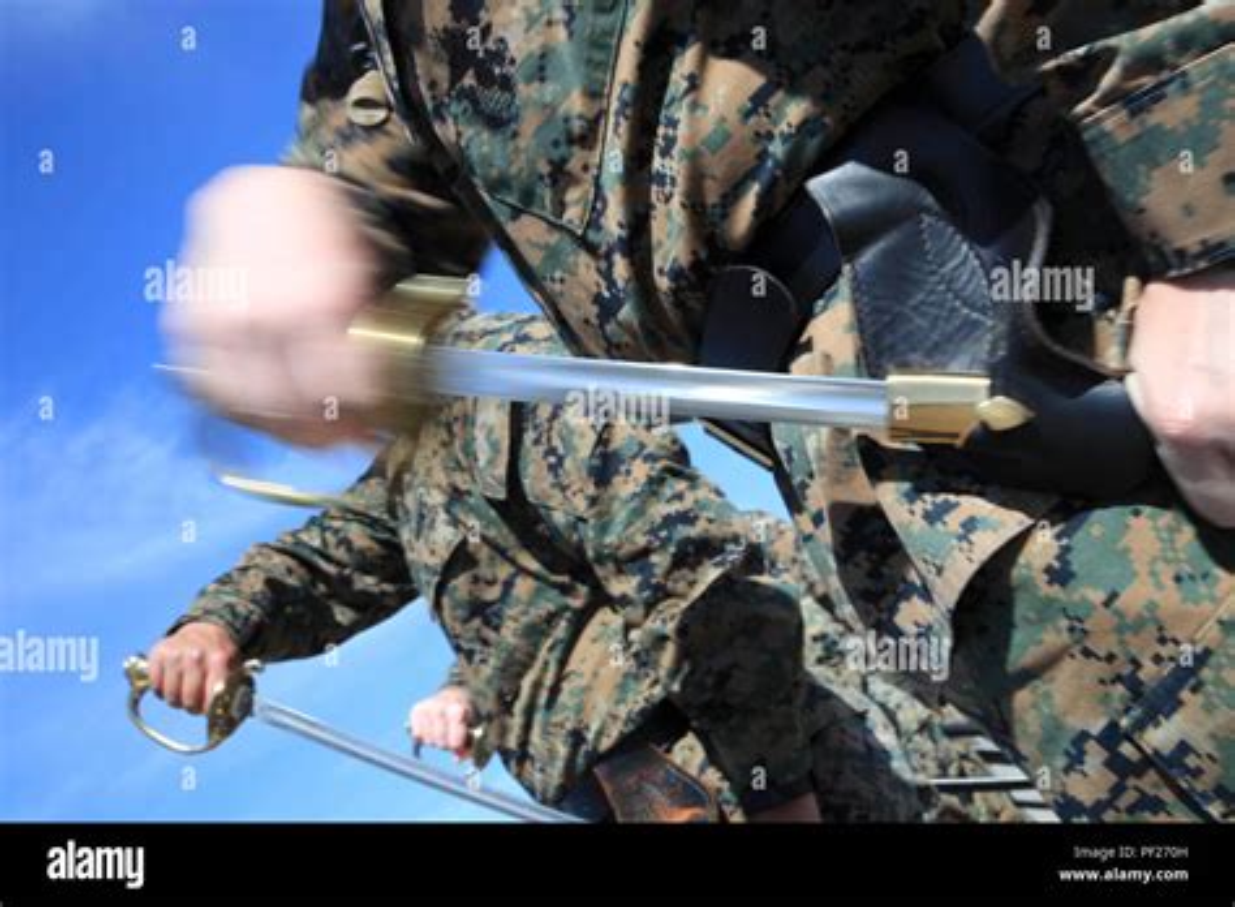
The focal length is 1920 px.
How broad is the steel blade near (x=644, y=387)?
Answer:
about 2.3 cm
distance camera the sword grip near (x=217, y=712)
Answer:
about 232.3 cm
Depth to the sword near (x=657, y=381), please.
Answer:
about 107.5 cm
